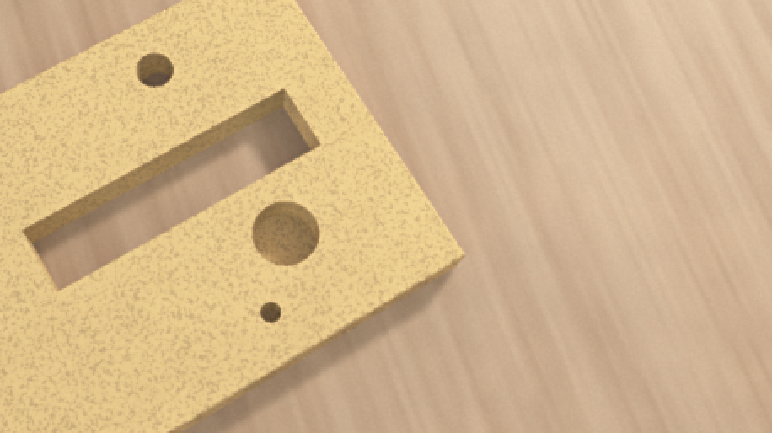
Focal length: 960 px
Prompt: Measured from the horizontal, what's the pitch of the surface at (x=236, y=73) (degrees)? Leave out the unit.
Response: 0

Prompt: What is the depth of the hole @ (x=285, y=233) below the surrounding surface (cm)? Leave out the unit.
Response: 1.3

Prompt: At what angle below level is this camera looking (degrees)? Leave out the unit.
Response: 71

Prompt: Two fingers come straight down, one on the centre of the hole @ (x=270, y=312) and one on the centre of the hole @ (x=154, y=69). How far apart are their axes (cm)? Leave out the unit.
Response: 8.2

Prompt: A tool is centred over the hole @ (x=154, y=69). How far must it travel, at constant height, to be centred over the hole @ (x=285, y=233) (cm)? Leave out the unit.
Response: 6.4

